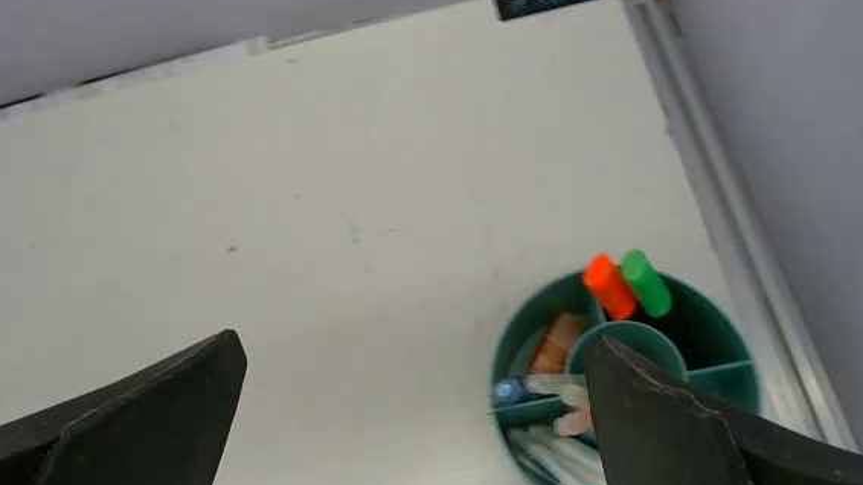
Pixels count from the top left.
Horizontal alignment with the glossy orange cap requires moving which way, left or right? Right.
Tell me whether the jaws would still fall short of the glossy orange cap once pushed 10 inches along their axis. No.
If the gripper moves 8.2 inches in the direction it points, is it still short of the round teal container at (x=723, y=371), or not? No.
Relative to my fingertips, how far to the side is the round teal container at (x=723, y=371)? 6.6 inches to the right.
